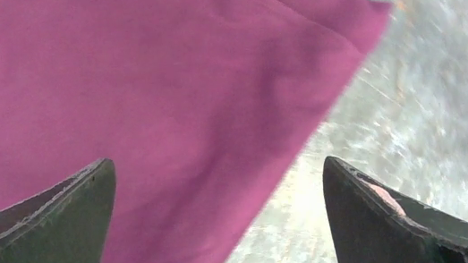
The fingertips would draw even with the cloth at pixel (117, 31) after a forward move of 17 centimeters.
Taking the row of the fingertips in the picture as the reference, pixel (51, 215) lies below it.
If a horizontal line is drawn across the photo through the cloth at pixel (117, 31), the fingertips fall below it.
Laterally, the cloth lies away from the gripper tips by 8 centimeters to the left.
